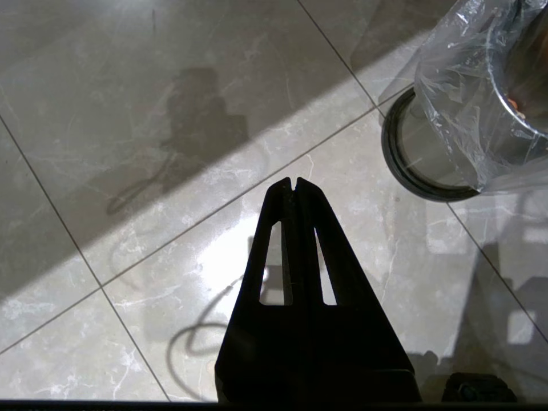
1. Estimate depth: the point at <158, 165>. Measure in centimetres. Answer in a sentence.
That's 69.1 cm.
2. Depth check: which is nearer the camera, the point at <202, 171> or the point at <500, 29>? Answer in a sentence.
The point at <500, 29> is nearer the lens.
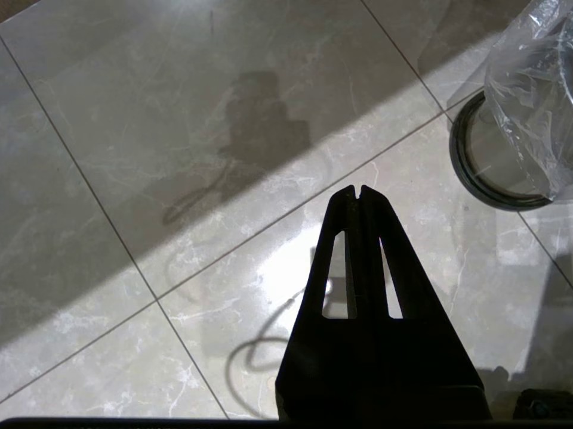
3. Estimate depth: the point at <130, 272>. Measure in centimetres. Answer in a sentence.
That's 70.1 cm.
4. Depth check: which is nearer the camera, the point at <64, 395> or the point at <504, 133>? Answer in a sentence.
The point at <504, 133> is nearer the lens.
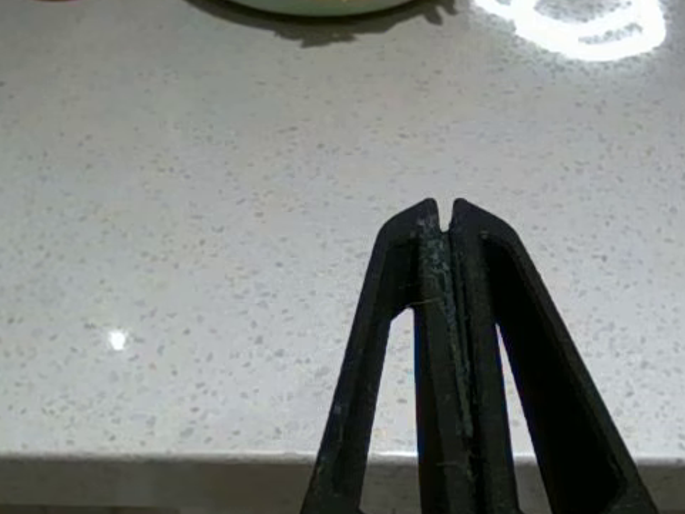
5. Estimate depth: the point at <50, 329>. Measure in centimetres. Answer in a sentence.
That's 37.3 cm.
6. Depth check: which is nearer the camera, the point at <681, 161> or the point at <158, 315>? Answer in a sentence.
The point at <158, 315> is nearer the lens.
